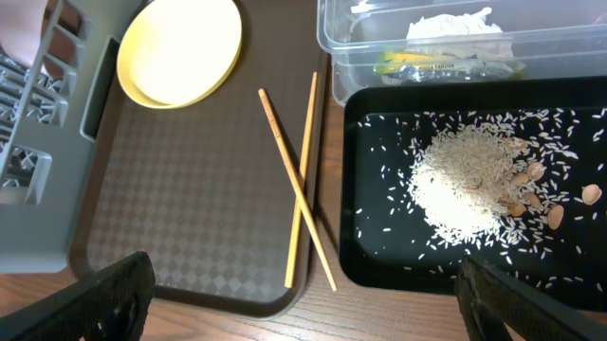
lateral offset of the dark brown plastic serving tray at (x=188, y=200) from the gripper fingers?

left by 13.4 centimeters

Would the tool's pointing direction hit within 5 centimeters of the thin wooden chopstick at (x=294, y=176)?

no

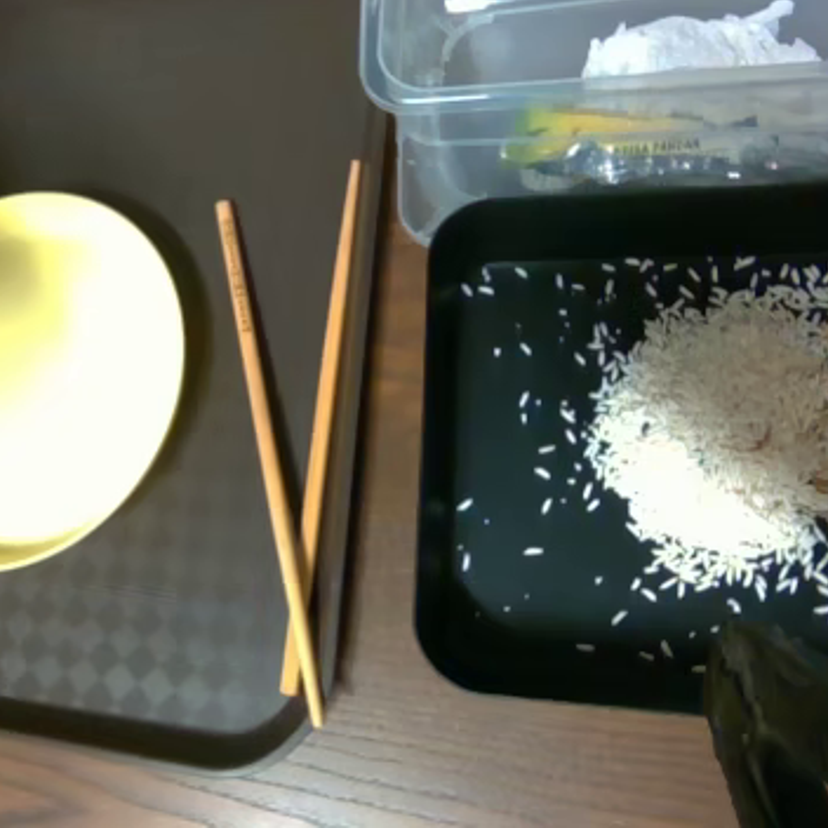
lateral offset of the dark brown plastic serving tray at (x=151, y=97) from the gripper fingers?

left by 9.2 centimeters

